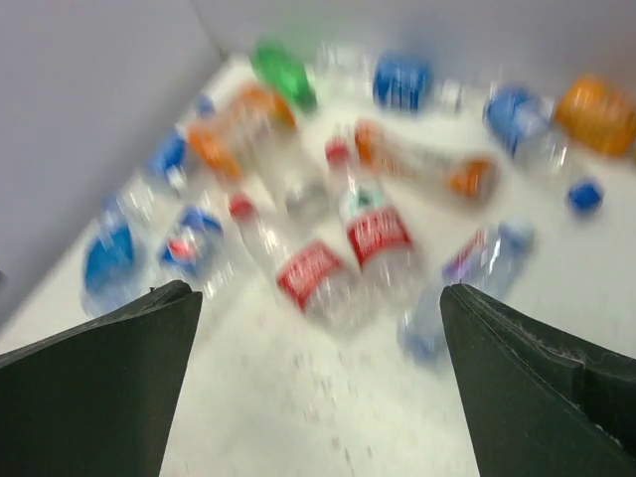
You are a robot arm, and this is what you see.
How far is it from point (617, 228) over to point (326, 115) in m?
about 0.412m
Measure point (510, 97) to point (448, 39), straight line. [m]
about 0.112m
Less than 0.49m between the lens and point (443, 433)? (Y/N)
Y
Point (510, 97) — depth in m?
about 0.505m
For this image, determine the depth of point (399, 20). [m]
about 0.557m
